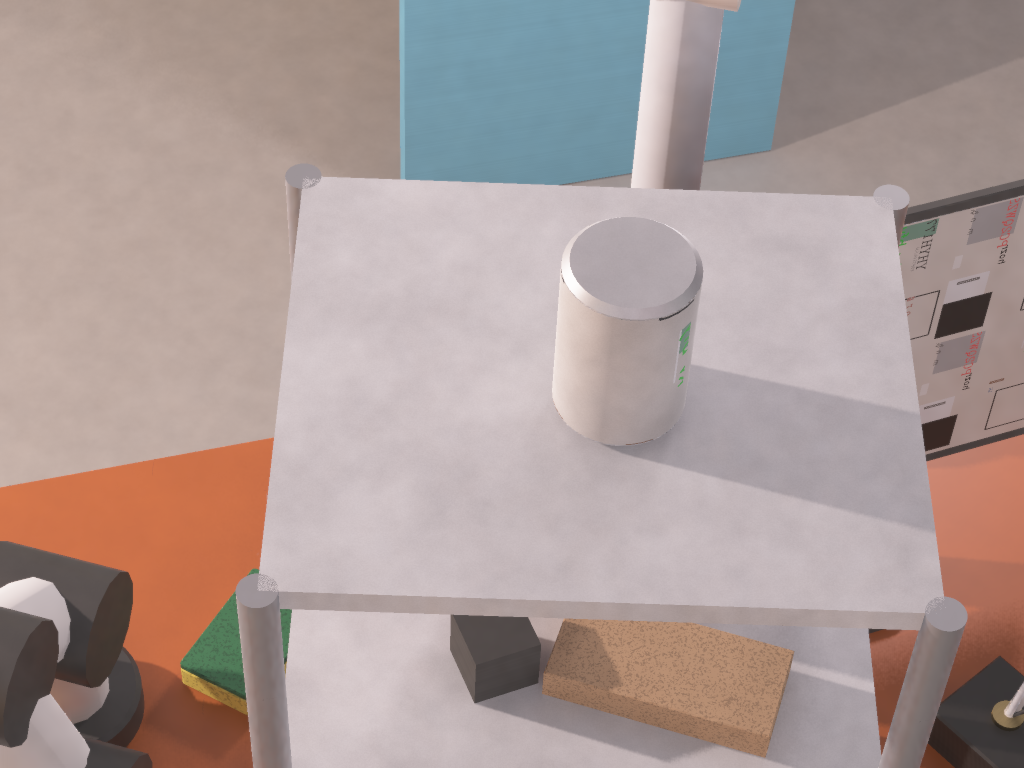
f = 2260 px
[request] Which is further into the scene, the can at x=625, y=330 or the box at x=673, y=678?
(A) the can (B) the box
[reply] (B)
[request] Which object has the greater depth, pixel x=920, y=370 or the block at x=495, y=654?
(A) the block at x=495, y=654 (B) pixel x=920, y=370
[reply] (B)
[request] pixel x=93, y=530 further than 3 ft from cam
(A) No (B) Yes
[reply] (B)
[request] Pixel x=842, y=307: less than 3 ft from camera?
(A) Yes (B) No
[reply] (B)
